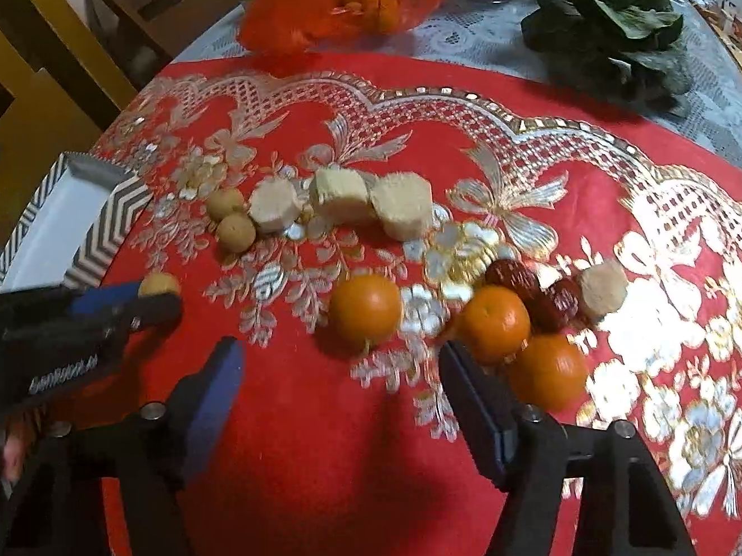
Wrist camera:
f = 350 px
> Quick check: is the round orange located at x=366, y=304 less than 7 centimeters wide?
Yes
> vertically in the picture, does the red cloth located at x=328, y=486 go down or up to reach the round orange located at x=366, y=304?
Up
